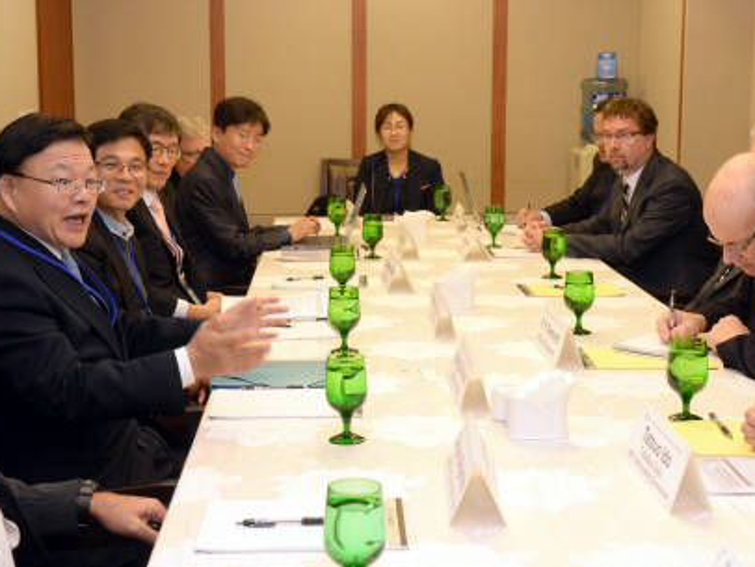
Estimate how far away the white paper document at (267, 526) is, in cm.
163.3
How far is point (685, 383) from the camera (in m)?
2.145
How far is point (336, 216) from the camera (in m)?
5.590
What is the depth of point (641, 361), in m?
2.743
